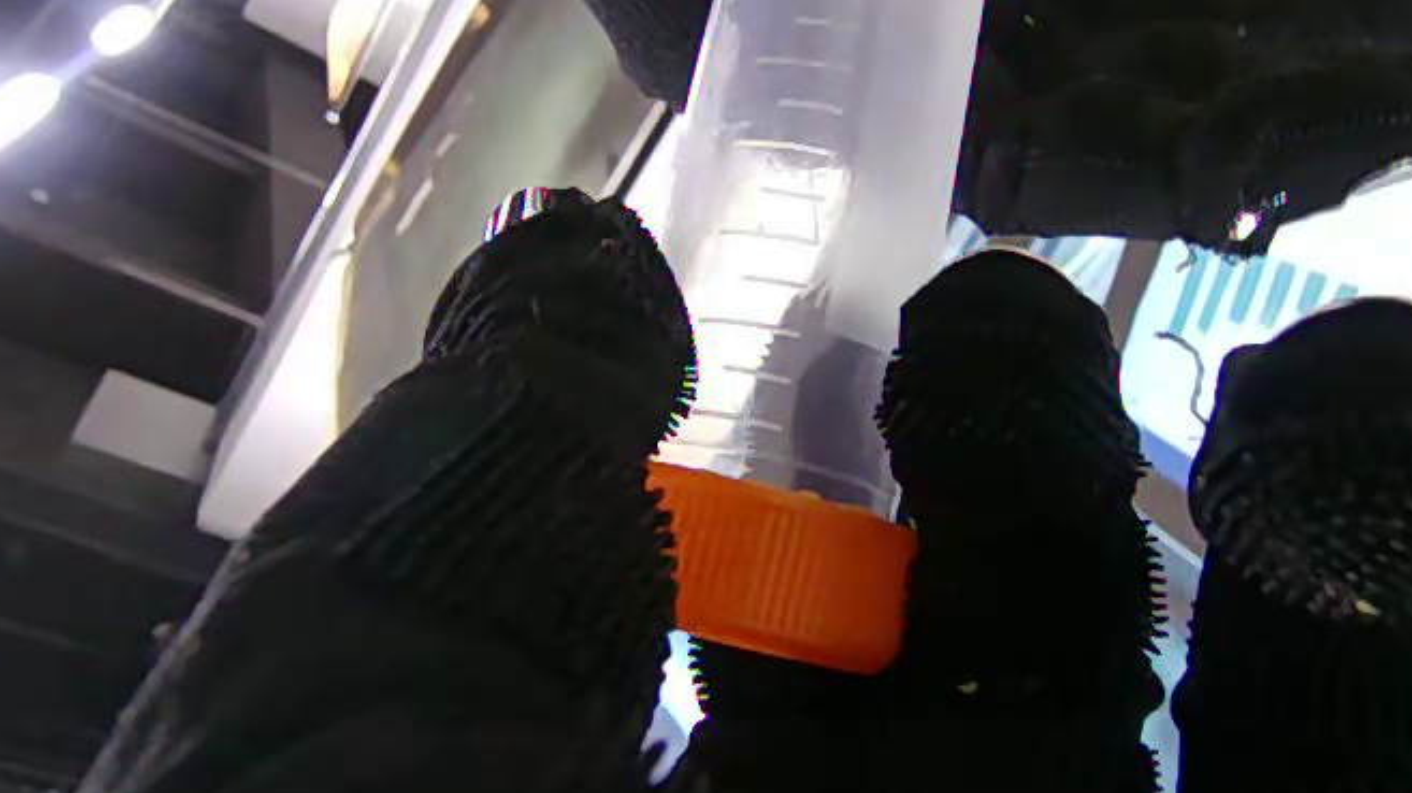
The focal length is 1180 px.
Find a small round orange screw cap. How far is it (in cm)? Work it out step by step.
Location: (776, 566)
Opposite edges: (753, 651), (788, 489)
Size in pixels = sqrt((788 - 753)**2 + (651 - 489)**2) = 166 px
Actual size ~ 1.5 cm
Depth = focal length * actual size / size in pixels = 1180 * 1.5 / 166 = 10.7 cm
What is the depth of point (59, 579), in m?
3.027
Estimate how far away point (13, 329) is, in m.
3.867
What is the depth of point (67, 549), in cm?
304.7
